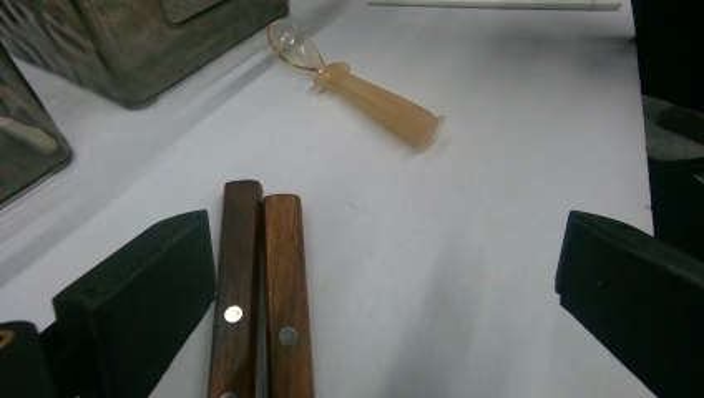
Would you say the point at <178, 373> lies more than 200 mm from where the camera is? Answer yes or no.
no
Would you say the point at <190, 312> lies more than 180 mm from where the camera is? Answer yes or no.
no
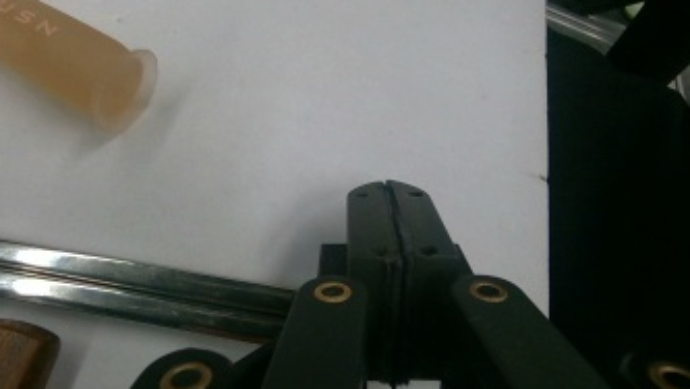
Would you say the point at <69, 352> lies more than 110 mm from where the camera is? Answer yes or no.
no
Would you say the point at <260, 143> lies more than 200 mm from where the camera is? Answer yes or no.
no
